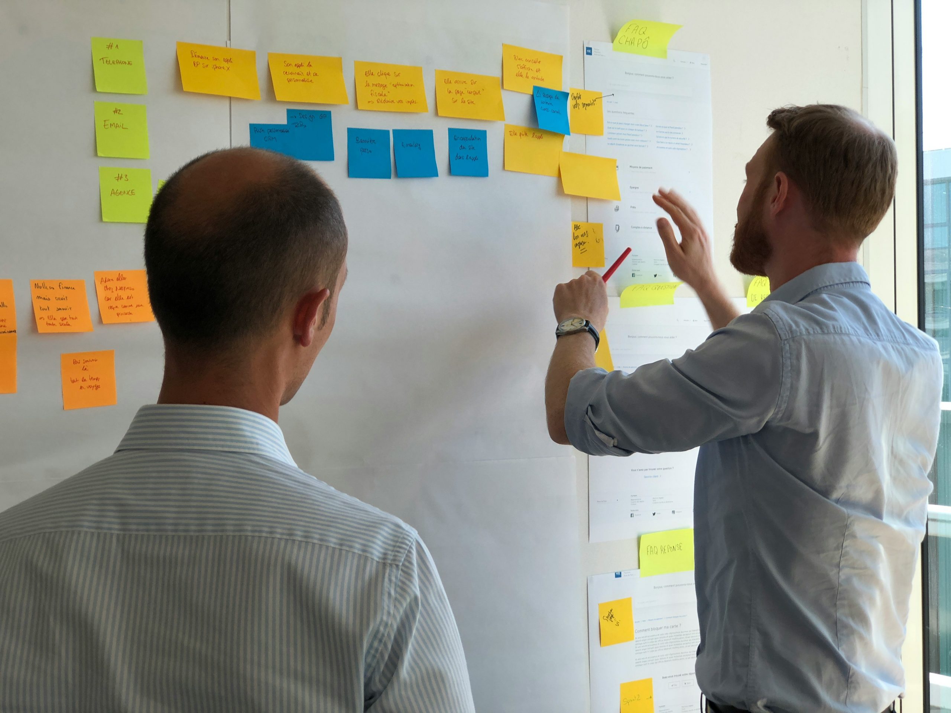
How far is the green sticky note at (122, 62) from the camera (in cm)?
116.4
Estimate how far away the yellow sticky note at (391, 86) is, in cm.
133.5
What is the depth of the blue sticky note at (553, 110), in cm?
146.3
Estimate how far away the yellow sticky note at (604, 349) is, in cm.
152.8
